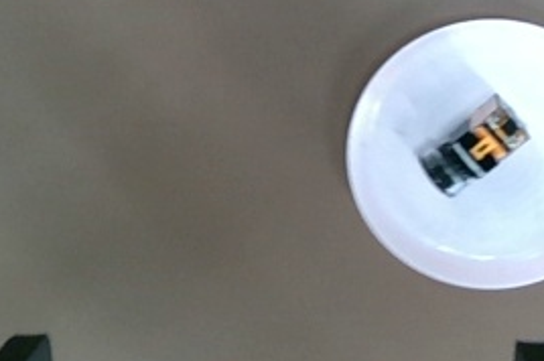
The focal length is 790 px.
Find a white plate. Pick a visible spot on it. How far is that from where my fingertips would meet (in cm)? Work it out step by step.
Where the fingertips would meet: pixel (290, 360), depth ≈ 16.4 cm
White plate: pixel (532, 218), depth ≈ 53.1 cm
Ahead = object depth - fingertip depth = 53.1 - 16.4 = 36.7 cm
Right of the fingertips ≈ 14.0 cm
Down from the fingertips ≈ 3.8 cm
Straight-line distance = √(ahead² + right² + down²) = √(36.7² + 14.0² + 3.8²) = 39.5 cm
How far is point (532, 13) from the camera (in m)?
0.506
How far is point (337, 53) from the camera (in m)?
0.527
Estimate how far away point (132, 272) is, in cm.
58.5
